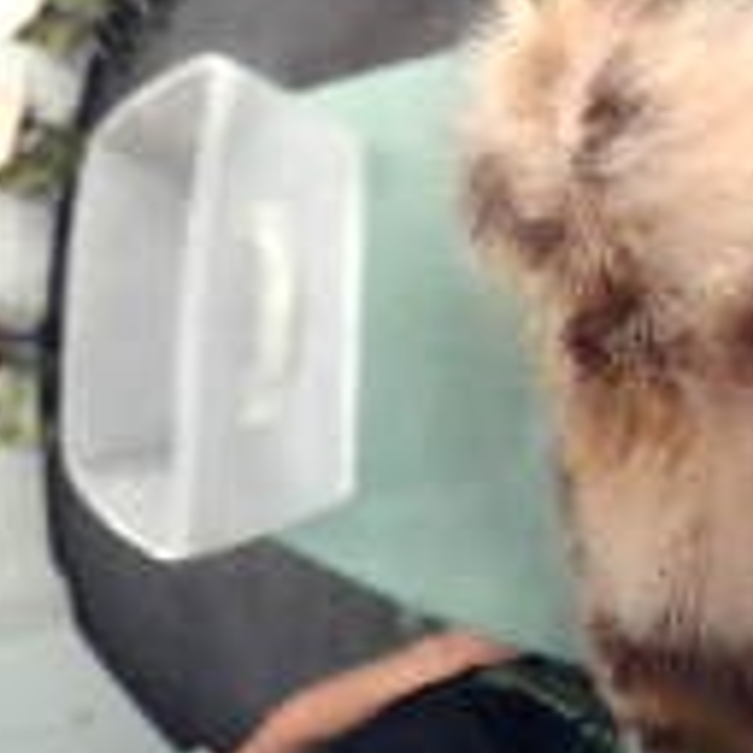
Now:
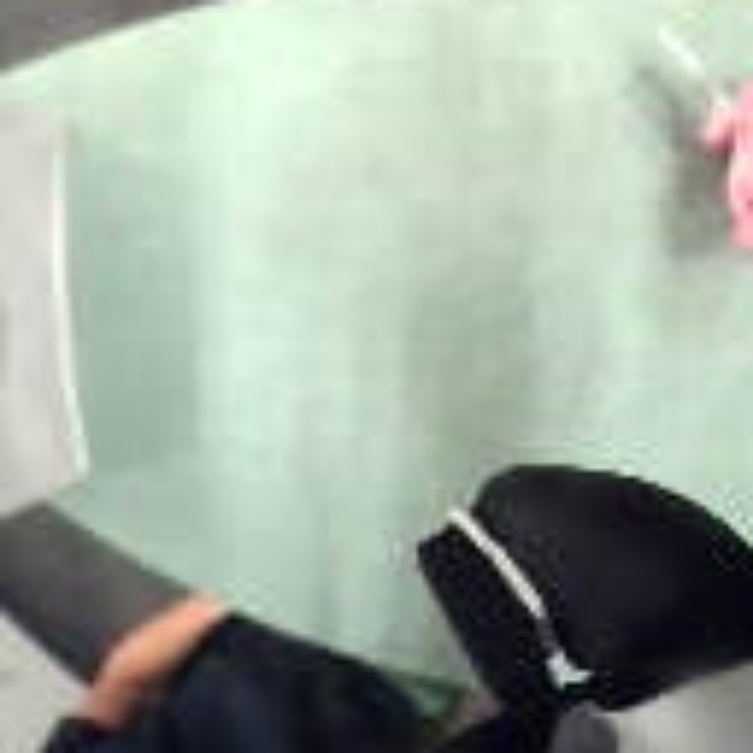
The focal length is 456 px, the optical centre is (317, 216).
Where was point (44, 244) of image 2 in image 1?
[341, 250]
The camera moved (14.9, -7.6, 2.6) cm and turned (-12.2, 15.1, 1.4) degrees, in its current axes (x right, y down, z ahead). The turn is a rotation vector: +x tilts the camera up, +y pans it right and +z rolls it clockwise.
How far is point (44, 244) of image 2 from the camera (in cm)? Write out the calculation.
Match in image 1: (341, 250)
Lens distortion: too large to triangulate
Depth: about 34.9 cm
